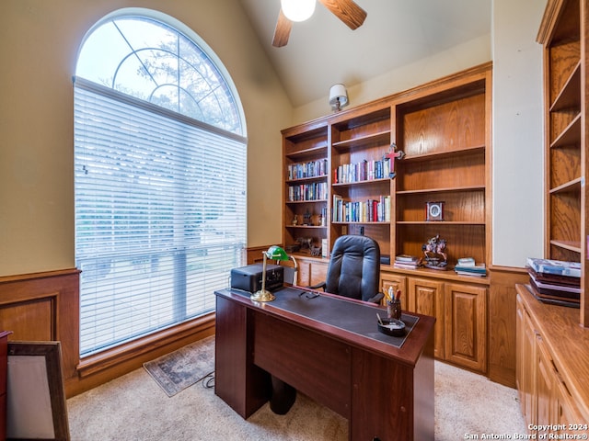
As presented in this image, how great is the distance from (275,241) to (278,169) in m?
1.05

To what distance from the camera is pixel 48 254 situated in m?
1.63

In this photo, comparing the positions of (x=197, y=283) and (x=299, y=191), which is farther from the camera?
(x=299, y=191)

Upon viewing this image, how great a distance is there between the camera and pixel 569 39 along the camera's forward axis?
1.57 meters

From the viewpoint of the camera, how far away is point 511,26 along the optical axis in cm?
181

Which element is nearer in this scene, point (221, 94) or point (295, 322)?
point (295, 322)

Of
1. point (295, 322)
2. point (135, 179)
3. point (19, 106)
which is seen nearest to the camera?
point (295, 322)

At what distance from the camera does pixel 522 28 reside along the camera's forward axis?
69.8 inches

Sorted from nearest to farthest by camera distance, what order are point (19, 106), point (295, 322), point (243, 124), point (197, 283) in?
point (295, 322) → point (19, 106) → point (197, 283) → point (243, 124)

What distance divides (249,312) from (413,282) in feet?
5.23

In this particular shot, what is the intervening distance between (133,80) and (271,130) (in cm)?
169

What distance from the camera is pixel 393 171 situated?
8.23 ft

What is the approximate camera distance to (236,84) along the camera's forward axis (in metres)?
2.89

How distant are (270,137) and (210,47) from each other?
119cm

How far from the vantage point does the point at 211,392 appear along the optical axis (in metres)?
1.77

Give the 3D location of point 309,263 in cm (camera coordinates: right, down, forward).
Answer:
(19, 55, 306)

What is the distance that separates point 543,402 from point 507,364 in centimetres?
96

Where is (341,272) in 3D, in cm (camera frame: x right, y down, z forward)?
(42, 46, 211)

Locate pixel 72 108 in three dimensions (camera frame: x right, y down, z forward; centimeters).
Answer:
(-160, -80, 171)

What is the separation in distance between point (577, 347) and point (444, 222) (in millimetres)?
1475

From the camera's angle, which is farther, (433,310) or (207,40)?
(207,40)

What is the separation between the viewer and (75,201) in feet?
5.78

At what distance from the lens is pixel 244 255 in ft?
9.91
